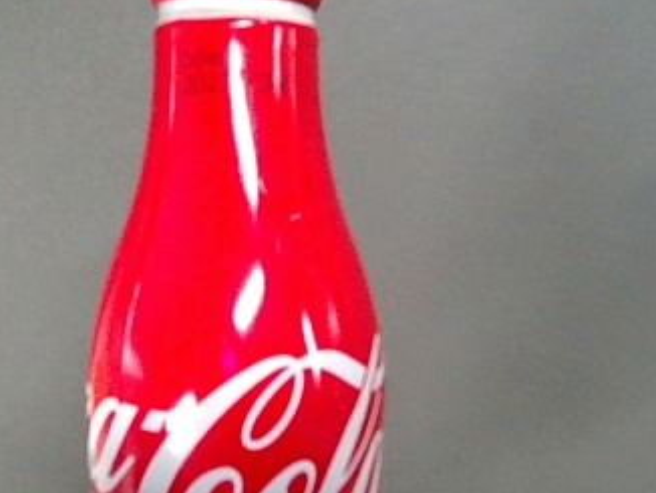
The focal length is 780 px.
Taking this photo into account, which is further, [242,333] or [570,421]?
[570,421]

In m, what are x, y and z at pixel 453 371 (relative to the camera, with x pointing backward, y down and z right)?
(-0.318, 0.051, 0.051)

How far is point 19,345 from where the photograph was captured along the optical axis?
0.989 ft

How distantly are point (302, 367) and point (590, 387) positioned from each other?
24.6 cm

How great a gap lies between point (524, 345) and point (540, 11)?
131 mm

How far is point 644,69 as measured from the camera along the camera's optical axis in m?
0.308

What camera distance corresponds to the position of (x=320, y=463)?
0.364 feet

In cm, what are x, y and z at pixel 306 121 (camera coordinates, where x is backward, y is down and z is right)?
(-11.9, -1.9, -0.3)

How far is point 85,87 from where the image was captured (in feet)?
0.955

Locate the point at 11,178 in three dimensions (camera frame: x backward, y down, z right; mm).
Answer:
(-293, -26, -122)

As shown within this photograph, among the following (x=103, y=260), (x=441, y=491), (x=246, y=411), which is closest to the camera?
(x=246, y=411)

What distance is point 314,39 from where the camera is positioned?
12.5cm

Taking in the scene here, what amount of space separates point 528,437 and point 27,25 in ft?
0.844

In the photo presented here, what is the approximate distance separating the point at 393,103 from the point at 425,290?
0.075m

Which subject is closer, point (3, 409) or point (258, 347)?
point (258, 347)

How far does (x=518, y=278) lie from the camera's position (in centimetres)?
31.5

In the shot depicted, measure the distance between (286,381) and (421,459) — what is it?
0.230 meters

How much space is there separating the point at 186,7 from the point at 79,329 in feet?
0.701

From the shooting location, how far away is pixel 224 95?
11.4 cm

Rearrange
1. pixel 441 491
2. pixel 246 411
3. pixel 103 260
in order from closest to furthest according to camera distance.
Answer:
pixel 246 411 → pixel 103 260 → pixel 441 491

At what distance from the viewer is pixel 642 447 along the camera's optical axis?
329mm

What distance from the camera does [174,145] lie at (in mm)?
115
